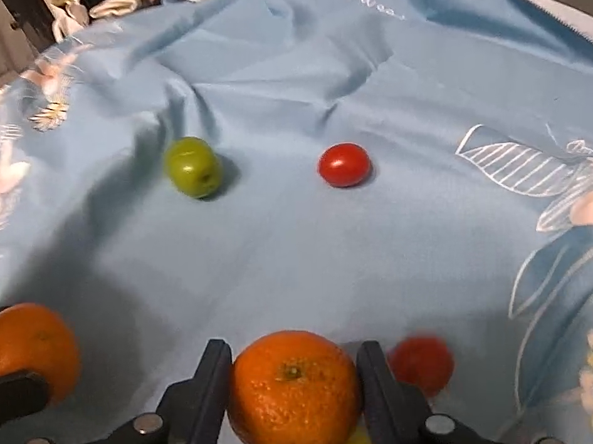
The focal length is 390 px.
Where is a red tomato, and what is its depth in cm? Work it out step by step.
Pixel: (343, 166)
Opposite edges: (327, 182), (362, 148)
Span in pixels = √((362 - 327)² + (182 - 148)²) = 49 px
Physical span ≈ 2.9 cm
Distance from the camera = focal length · physical span / span in pixels = 390 · 2.9 / 49 = 23.1 cm
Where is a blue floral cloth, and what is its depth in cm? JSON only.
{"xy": [551, 214], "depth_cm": 18.9}
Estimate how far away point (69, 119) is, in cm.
28.9
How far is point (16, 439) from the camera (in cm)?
14.0
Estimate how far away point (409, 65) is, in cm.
29.8
